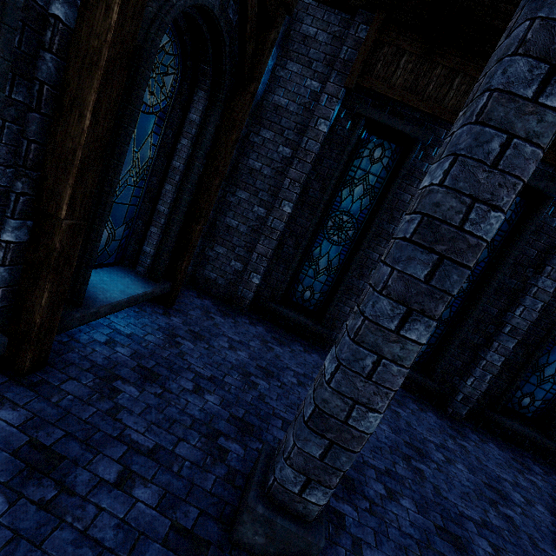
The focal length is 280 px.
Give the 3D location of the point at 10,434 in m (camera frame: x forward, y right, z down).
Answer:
(2.51, -2.41, 1.42)

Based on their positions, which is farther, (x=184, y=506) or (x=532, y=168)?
(x=184, y=506)

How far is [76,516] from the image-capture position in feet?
7.18

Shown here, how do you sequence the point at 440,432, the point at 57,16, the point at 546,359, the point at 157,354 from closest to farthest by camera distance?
the point at 57,16, the point at 157,354, the point at 440,432, the point at 546,359

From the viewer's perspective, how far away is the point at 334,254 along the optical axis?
717 cm

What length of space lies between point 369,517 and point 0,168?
520 cm

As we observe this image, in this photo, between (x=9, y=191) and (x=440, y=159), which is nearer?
(x=440, y=159)

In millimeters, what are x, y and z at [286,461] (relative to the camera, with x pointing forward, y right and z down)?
(2352, 70, 1554)

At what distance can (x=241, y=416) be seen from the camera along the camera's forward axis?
12.9 feet

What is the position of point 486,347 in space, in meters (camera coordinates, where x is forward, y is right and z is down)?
(6.55, 4.92, 1.65)

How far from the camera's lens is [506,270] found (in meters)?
6.24

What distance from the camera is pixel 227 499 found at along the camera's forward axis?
9.19 ft

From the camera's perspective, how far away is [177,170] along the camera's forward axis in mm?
4691

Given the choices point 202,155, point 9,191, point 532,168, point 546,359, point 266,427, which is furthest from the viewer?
point 546,359

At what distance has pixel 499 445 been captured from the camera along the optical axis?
660cm

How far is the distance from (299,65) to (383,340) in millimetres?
6673

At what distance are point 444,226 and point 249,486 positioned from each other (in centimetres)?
278

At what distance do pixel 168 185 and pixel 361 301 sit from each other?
3980 millimetres

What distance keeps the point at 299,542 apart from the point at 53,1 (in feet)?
15.6

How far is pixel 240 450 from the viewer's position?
134 inches

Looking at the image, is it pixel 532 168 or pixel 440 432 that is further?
pixel 440 432

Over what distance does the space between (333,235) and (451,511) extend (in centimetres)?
551

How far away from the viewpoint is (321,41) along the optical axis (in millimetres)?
6051
